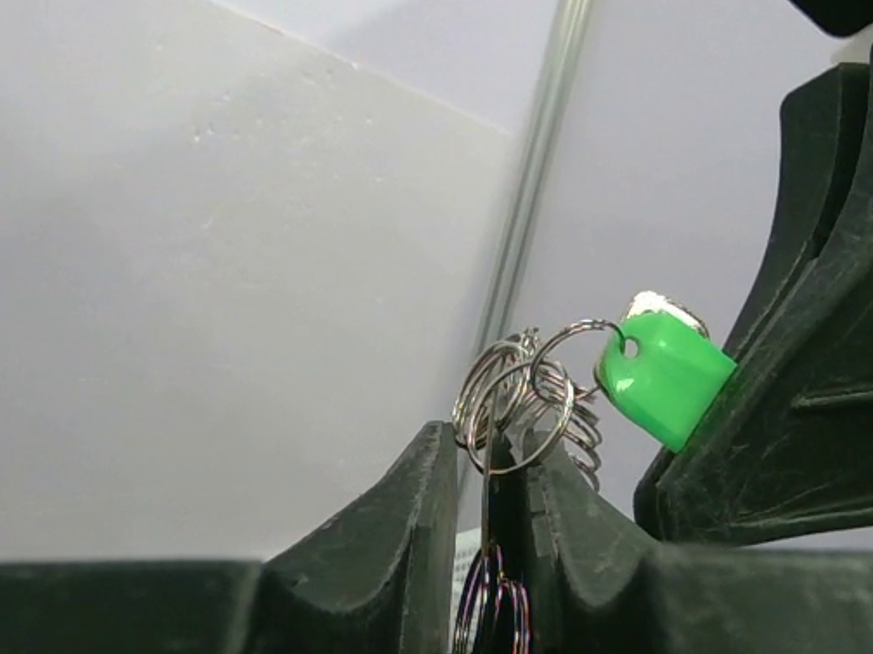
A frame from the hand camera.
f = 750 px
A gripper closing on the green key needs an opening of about two centimetres.
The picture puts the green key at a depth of fourteen centimetres.
